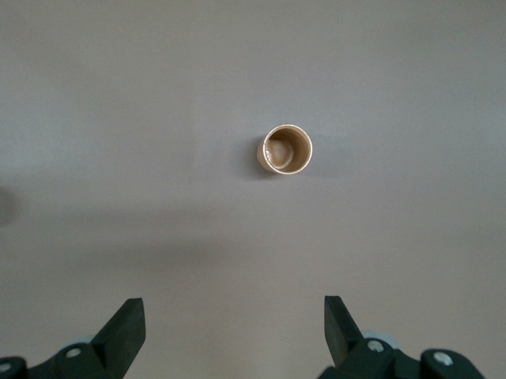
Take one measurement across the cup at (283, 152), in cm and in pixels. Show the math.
True span ≈ 8.9 cm
Opposite edges: (267, 169), (304, 132)
Span in pixels = sqrt((304 - 267)^2 + (169 - 132)^2) = 52 px
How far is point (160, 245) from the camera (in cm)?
62.4
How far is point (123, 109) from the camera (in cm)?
59.4
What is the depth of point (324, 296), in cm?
65.7
